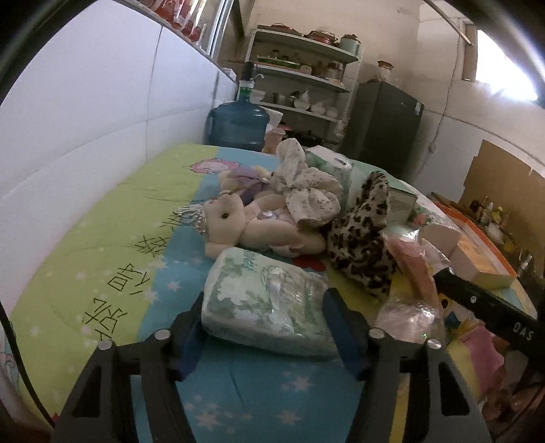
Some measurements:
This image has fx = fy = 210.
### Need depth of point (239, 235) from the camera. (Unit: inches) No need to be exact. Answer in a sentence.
From the lens, point (239, 235) is about 6 in away.

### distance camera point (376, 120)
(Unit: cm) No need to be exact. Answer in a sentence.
Point (376, 120) lies at roughly 149 cm from the camera.

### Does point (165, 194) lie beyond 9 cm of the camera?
Yep.

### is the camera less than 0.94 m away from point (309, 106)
Nope.

